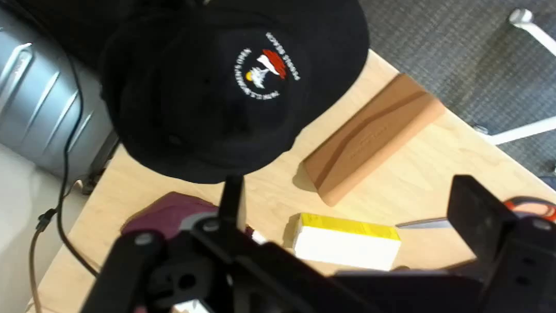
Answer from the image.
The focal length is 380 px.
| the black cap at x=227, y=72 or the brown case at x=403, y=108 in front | black cap |
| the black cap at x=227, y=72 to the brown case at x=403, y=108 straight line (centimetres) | 19.2 |
